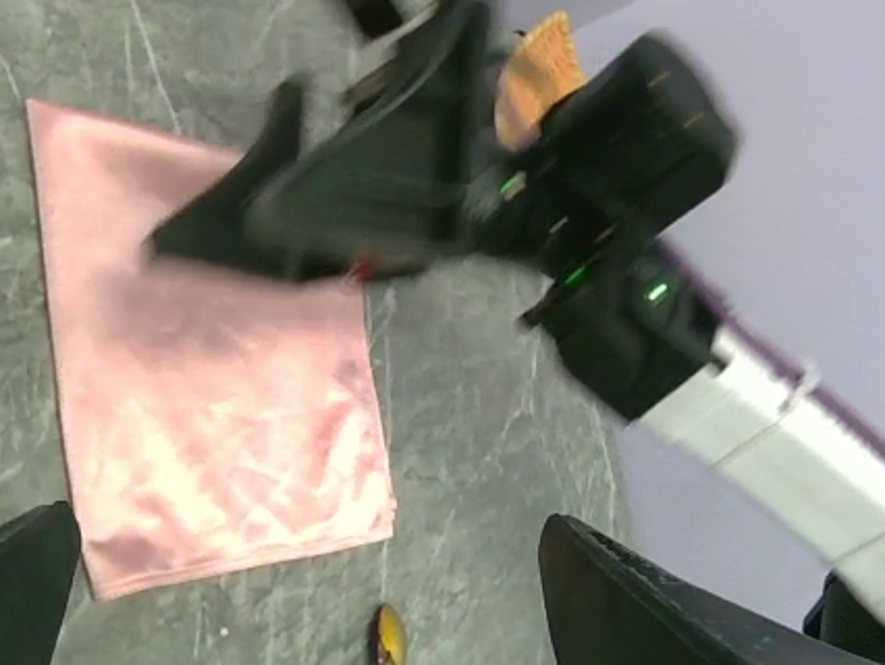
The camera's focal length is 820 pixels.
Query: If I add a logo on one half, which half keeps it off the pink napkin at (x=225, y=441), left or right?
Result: right
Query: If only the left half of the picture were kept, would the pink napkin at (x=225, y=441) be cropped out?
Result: no
